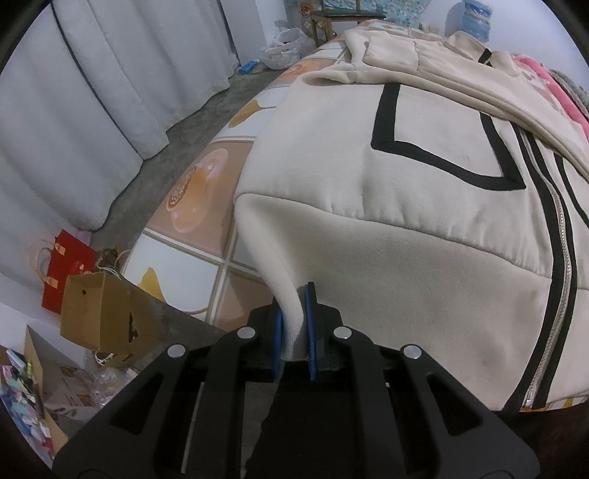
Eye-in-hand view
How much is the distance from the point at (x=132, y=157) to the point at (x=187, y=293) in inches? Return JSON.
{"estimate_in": 48.1}
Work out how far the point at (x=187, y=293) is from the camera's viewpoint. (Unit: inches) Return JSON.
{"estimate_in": 5.0}
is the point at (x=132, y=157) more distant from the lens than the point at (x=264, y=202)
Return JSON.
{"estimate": true}
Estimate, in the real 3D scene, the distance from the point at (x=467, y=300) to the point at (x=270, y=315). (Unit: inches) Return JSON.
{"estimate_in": 3.8}
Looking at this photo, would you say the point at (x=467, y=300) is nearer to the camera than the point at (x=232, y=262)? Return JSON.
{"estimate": true}
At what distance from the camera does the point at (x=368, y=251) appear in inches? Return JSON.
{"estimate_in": 4.1}
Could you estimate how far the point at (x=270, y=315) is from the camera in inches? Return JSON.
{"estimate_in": 3.6}
